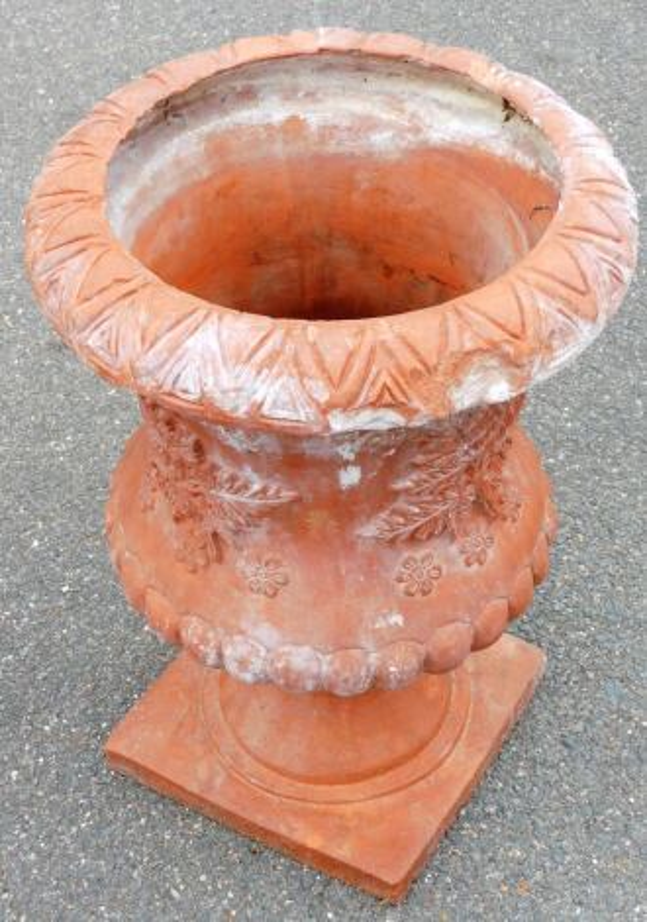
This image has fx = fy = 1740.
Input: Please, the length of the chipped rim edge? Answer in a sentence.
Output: End to end, the chipped rim edge spans about 0.5 metres.
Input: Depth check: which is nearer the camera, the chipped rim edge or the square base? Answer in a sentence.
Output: Between the chipped rim edge and the square base, the one that comes first in depth is the chipped rim edge.
